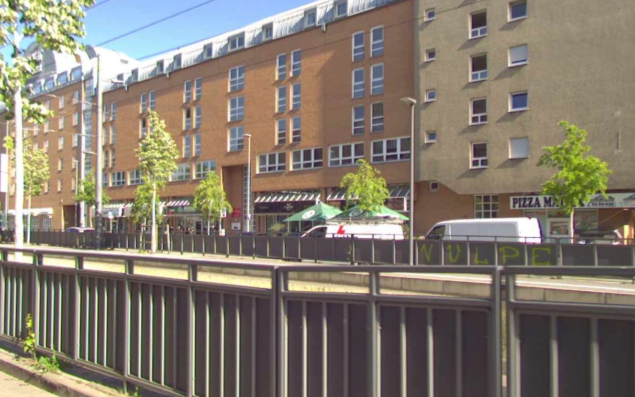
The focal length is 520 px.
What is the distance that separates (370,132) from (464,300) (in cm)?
2937

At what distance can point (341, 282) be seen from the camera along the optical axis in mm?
13037

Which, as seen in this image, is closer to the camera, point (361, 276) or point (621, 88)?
point (361, 276)

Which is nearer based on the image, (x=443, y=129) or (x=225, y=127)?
(x=443, y=129)

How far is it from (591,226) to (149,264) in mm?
25402

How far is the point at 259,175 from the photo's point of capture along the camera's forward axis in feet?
151

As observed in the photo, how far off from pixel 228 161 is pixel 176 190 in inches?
321

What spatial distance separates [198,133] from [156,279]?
38.5 metres

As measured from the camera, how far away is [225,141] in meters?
48.6

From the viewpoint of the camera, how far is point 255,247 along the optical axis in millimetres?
18534

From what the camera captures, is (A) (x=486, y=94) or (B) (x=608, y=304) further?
(A) (x=486, y=94)

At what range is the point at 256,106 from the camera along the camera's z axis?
1829 inches

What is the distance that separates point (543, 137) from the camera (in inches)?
1243

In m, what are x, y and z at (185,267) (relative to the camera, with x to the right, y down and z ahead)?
(-4.30, 2.17, 16.60)

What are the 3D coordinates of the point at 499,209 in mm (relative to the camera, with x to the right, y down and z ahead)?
(11494, 683, 34287)

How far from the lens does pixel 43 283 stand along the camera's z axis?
505 inches

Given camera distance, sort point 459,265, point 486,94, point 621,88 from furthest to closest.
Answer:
point 486,94 > point 621,88 > point 459,265

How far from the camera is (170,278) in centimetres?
1394

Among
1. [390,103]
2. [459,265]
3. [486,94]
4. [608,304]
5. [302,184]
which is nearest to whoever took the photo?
[608,304]

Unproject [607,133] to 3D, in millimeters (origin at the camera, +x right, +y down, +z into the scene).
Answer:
(15578, -3414, 29681)

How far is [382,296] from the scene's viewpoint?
11.2 metres

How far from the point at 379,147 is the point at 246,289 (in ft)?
105

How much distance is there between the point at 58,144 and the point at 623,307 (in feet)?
237
